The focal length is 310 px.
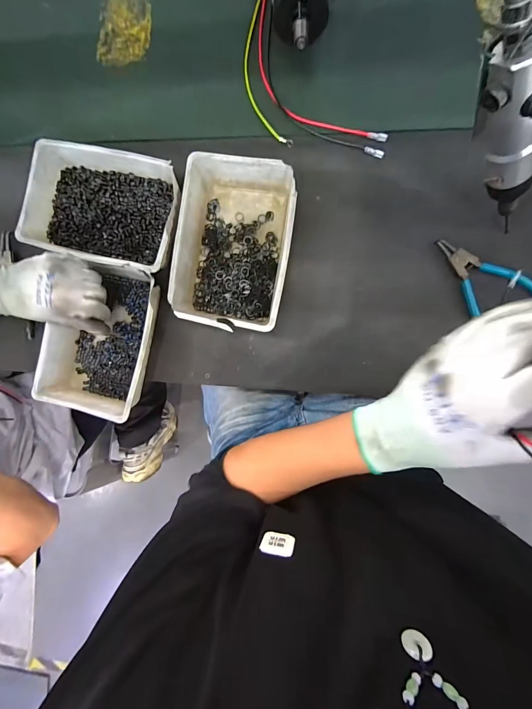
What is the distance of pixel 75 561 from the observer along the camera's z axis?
135.0cm

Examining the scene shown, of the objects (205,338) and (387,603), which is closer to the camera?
(387,603)

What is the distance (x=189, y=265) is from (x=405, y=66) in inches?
14.65

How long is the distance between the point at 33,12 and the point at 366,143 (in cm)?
57.6

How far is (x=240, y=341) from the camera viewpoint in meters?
0.44

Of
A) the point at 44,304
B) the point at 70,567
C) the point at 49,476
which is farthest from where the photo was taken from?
the point at 70,567

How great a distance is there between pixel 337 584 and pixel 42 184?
1.902 feet

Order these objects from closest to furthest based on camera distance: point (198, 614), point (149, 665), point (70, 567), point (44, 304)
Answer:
point (149, 665) < point (198, 614) < point (44, 304) < point (70, 567)

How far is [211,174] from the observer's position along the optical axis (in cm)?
41.1

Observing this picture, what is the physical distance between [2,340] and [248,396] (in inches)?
17.07

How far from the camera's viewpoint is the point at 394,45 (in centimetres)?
40.0

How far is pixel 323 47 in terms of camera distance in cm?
42.6

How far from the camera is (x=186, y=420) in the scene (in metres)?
1.26

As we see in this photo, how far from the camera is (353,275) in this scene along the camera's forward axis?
0.41 metres

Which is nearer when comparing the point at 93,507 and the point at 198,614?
the point at 198,614

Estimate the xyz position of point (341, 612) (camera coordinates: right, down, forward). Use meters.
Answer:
(0.049, 0.167, 0.197)

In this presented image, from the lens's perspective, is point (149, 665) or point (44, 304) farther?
point (44, 304)

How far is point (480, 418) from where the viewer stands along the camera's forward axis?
0.657ft

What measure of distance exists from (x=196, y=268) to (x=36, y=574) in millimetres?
1677

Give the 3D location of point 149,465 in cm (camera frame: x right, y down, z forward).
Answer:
(-33.6, 32.1, 89.1)

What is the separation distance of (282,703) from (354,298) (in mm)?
377

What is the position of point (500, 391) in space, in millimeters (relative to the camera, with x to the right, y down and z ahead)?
(149, 24, 195)

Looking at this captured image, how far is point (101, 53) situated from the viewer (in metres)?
0.48
